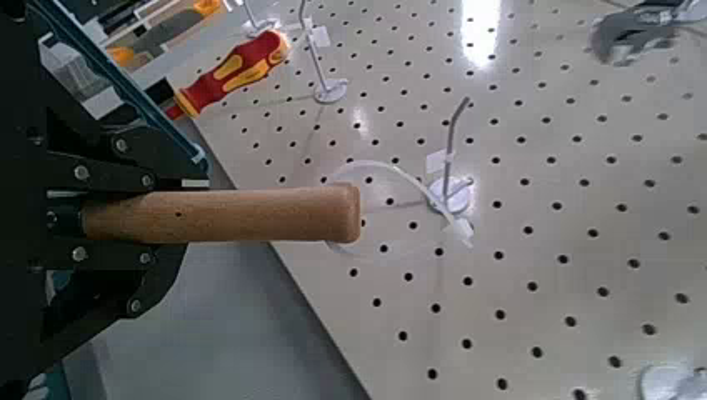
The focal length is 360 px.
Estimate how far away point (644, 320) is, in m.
0.213
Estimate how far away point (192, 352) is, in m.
0.296
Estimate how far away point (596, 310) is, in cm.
22.1
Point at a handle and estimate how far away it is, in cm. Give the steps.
Pixel: (259, 54)
Edge pixels: (185, 110), (282, 37)
Apparent size = √((282 - 185)² + (110 - 37)²) = 121 px
Actual size ≈ 9.7 cm
Depth = focal length × actual size / apparent size = 360 × 9.7 / 121 = 28.9 cm
